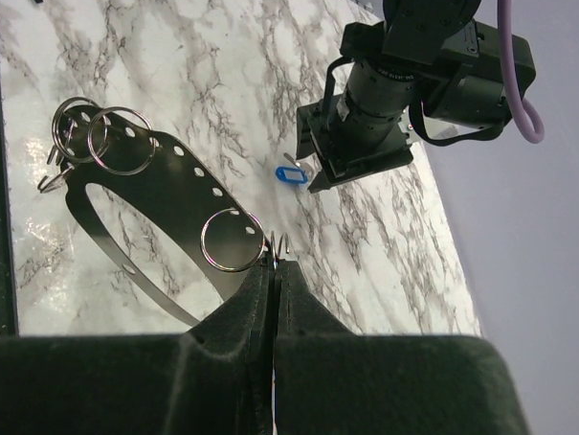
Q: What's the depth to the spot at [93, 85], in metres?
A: around 0.343 m
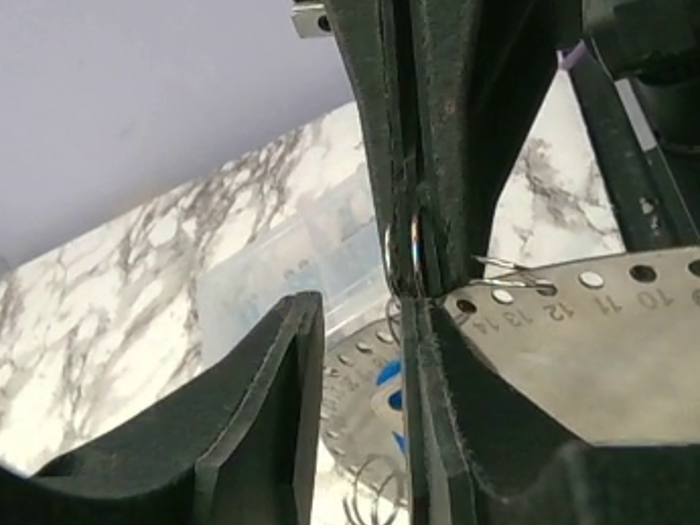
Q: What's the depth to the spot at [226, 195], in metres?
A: around 0.806 m
